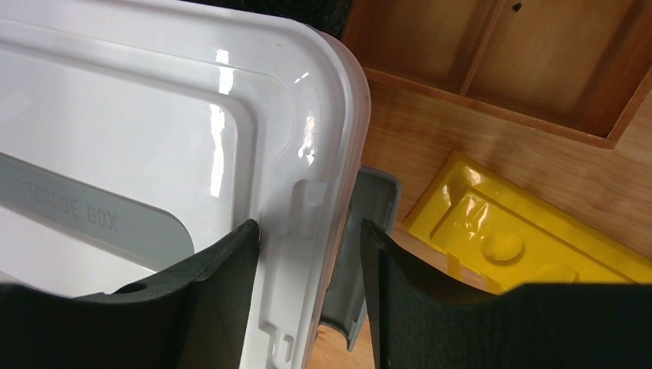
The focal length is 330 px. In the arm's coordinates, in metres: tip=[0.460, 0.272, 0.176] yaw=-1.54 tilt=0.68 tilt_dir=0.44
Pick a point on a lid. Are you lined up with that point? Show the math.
Lid: pixel (184, 108)
Going straight down, the gripper lands at: (309, 225)
Gap right in the picture ≈ -0.049 m
Gap up in the picture ≈ 0.052 m
Picture right, in the arm's axes = (cos(yaw), sin(yaw)) = (cos(-1.54), sin(-1.54)) = (0.031, -1.000)
Picture up, in the arm's axes = (-sin(yaw), cos(yaw)) = (1.000, 0.031)
Move = gap right × picture right + gap up × picture up = -0.049 × (0.031, -1.000) + 0.052 × (1.000, 0.031) = (0.050, 0.051) m
Target = tip + move = (0.460, 0.272) + (0.050, 0.051) = (0.510, 0.323) m
Length of the move = √(0.050² + 0.051²) = 0.071 m
Lined up (within 0.02 m)? 0.071 ≥ 0.02, so no
